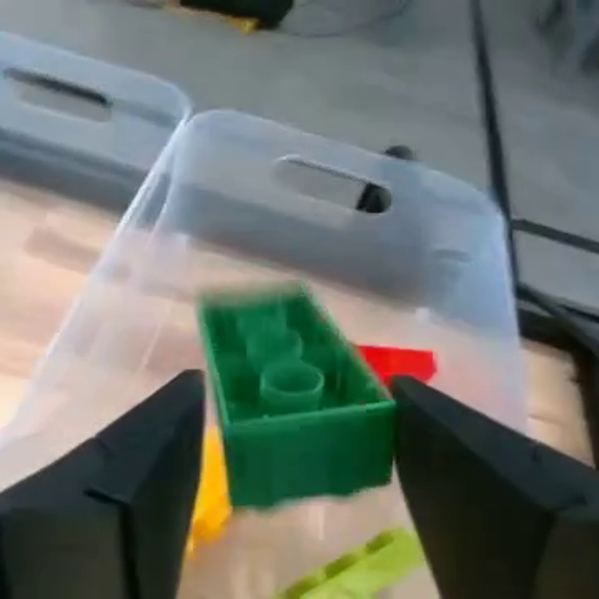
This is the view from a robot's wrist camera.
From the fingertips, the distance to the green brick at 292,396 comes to 0.011 m.
